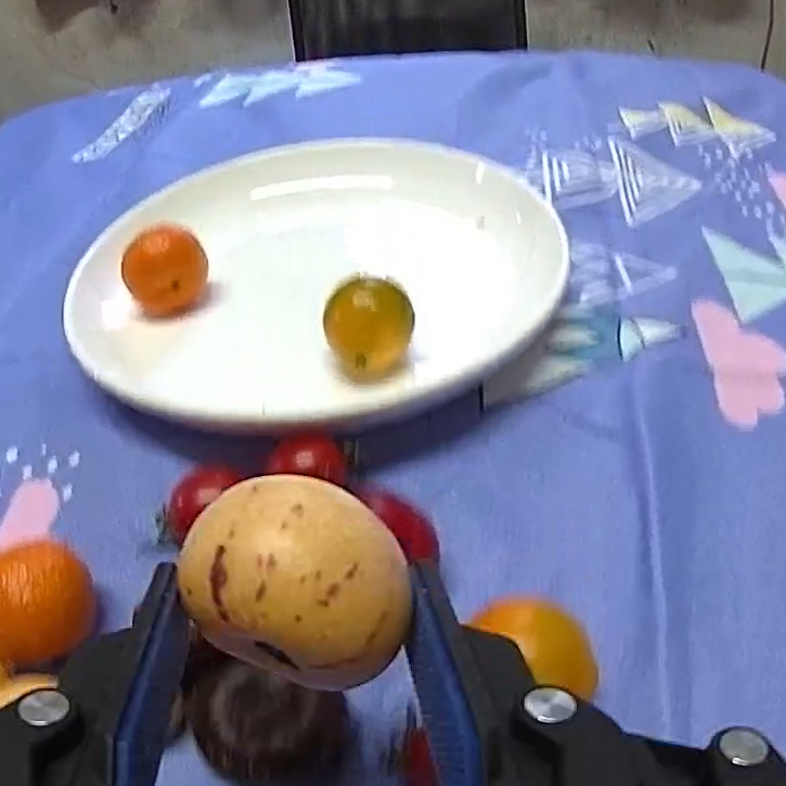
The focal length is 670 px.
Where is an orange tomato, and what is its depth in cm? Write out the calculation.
Position in the image: (166, 263)
Edge pixels: (141, 232), (190, 306)
Size in the image = √((190 − 141)² + (306 − 232)²) = 89 px
Real size ≈ 4.5 cm
Distance from the camera = focal length × real size / size in the image = 670 × 4.5 / 89 = 33.9 cm
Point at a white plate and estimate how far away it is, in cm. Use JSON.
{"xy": [293, 220], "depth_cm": 39.2}
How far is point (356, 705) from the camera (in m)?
0.189
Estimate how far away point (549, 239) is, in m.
0.302
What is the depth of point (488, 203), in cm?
35.2
